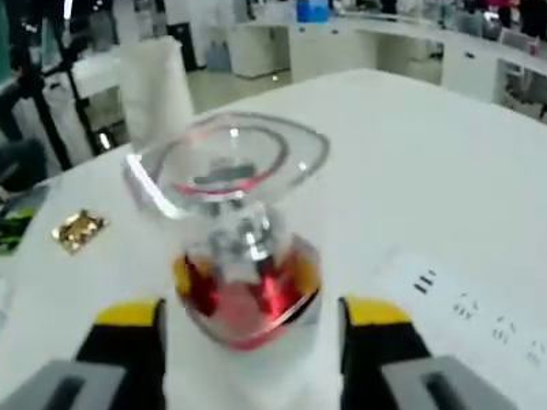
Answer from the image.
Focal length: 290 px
farther from viewpoint point (x=29, y=94) vs point (x=367, y=64): point (x=367, y=64)
estimated depth of point (x=363, y=192): 1.0 feet
point (x=94, y=76) z-depth: 4.5 feet
lens-to-point (x=120, y=175) distance: 1.2 feet
point (x=330, y=71) camera range: 7.8 feet
straight-line distance point (x=29, y=94) to point (x=363, y=192): 2.5 feet
